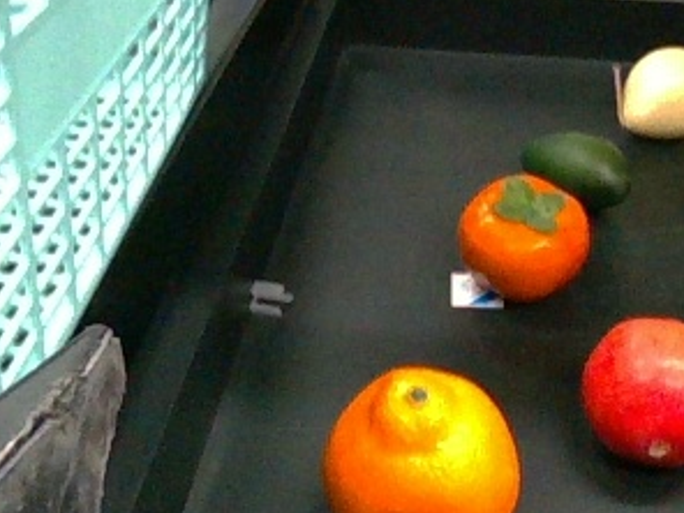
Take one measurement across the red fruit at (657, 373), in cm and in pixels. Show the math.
Physical size: about 8.2 cm
Edges: (657, 317), (657, 465)
Apparent size = 465 - 317 = 148 px
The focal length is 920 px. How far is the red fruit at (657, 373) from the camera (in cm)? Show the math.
Distance from the camera = focal length * physical size / apparent size = 920 * 8.2 / 148 = 51.0 cm
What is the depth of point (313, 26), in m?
0.849
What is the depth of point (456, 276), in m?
0.671
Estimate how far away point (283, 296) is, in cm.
63.3
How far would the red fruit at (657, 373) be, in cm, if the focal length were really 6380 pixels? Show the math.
Distance from the camera = focal length * physical size / apparent size = 6380 * 8.2 / 148 = 353.5 cm
